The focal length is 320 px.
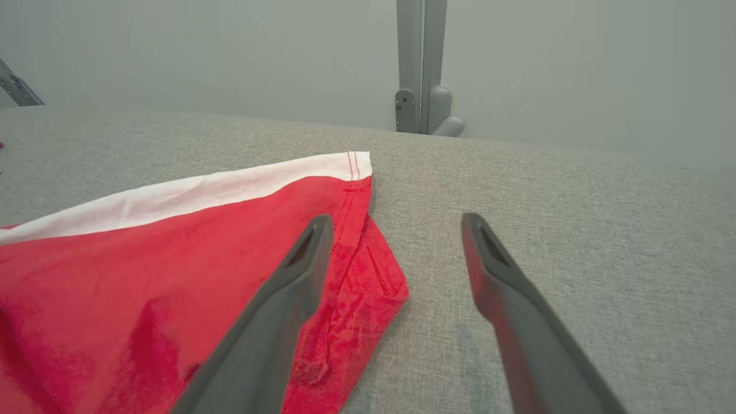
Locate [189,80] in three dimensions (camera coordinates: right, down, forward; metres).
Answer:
(-0.343, -0.242, 0.620)

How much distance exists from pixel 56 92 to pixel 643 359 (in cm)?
109.1

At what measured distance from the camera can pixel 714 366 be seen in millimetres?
144

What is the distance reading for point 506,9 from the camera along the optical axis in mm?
407

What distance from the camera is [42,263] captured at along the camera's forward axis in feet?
0.634

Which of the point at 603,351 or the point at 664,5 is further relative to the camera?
the point at 664,5

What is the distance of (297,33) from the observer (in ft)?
1.649

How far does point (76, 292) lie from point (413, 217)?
0.201 meters

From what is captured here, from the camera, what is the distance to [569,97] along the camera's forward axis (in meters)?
0.469

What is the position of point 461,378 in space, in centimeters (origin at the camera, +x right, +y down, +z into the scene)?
(4.4, 8.1, 15.1)

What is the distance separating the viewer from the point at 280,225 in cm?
20.4

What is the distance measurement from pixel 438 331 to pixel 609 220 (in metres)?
0.139

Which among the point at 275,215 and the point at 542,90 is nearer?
the point at 275,215

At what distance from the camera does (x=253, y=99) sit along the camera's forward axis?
2.036 feet

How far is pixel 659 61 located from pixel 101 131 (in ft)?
2.198

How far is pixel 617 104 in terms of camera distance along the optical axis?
1.495ft

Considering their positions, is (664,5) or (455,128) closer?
(664,5)
